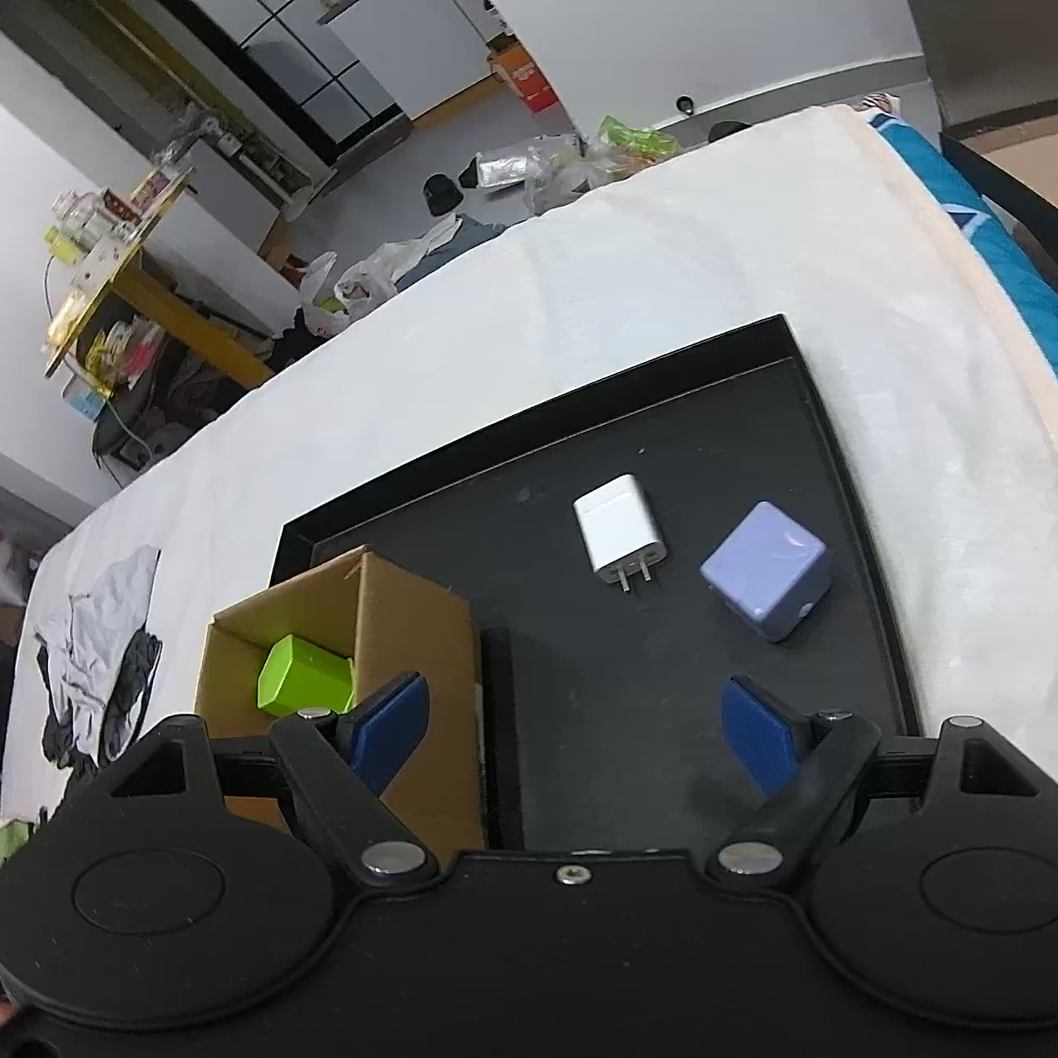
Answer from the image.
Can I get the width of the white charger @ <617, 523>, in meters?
About 0.038 m.
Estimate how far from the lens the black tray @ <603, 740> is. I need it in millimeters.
Somewhere near 289 mm.
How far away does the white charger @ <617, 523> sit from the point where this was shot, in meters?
Maybe 0.316 m.
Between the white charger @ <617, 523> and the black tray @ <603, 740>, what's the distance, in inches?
Best guess: 4.4 in.
